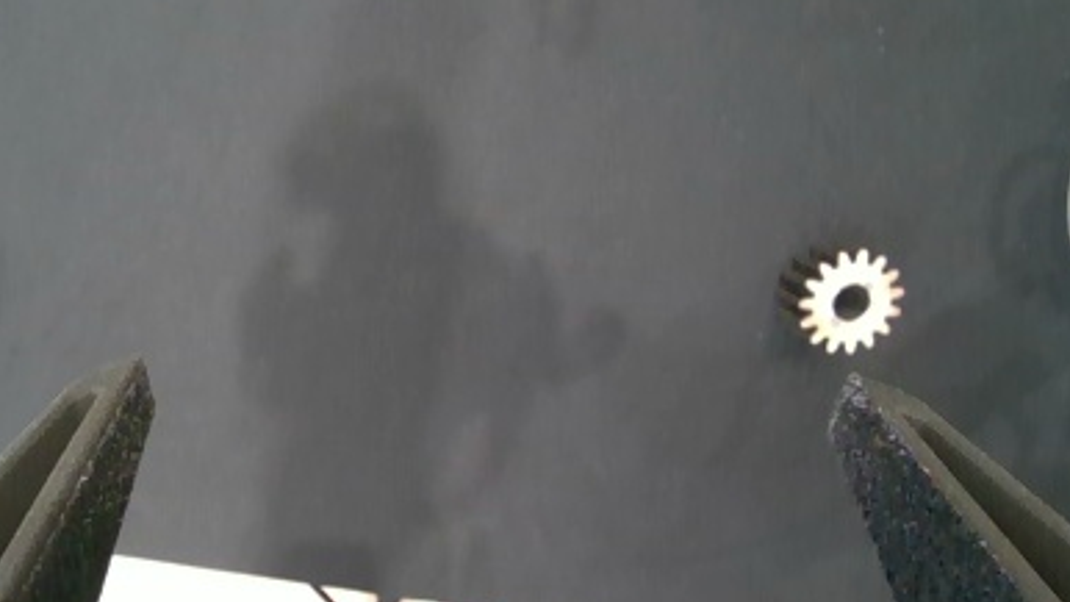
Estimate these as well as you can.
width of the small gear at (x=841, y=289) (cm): 4.5
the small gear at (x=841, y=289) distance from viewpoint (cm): 36.2
